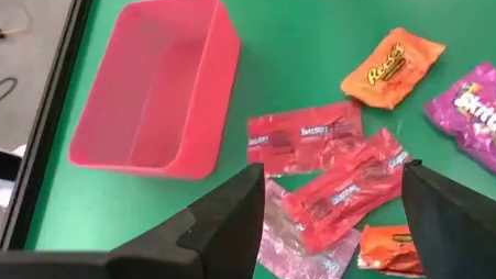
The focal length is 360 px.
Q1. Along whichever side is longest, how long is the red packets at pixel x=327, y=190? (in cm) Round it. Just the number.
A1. 11

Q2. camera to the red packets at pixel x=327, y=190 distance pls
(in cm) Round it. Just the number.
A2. 30

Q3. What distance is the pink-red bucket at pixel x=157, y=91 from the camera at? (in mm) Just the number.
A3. 408

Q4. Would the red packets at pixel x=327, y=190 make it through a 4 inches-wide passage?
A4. Yep

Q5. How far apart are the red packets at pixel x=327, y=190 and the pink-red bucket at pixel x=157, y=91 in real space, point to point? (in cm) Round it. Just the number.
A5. 23

